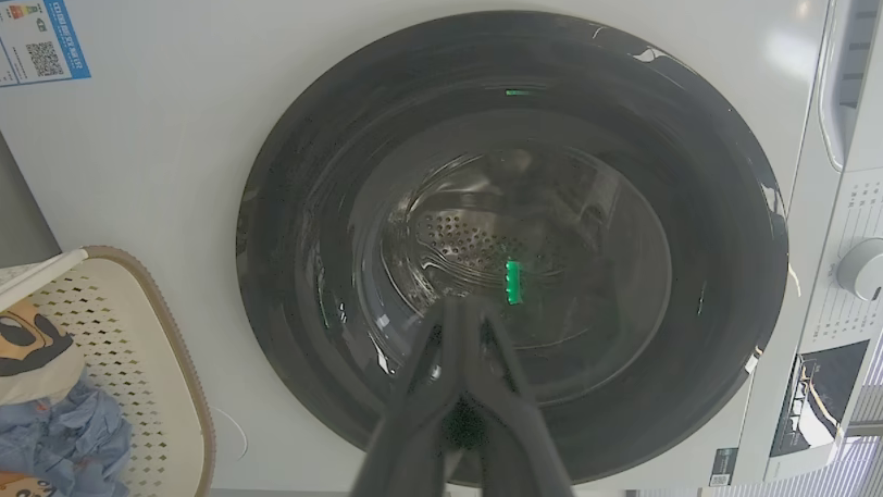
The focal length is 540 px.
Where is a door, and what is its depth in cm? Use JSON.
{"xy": [323, 196], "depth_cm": 46.0}
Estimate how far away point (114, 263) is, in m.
0.462
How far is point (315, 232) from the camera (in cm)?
47.9
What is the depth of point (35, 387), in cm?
41.6
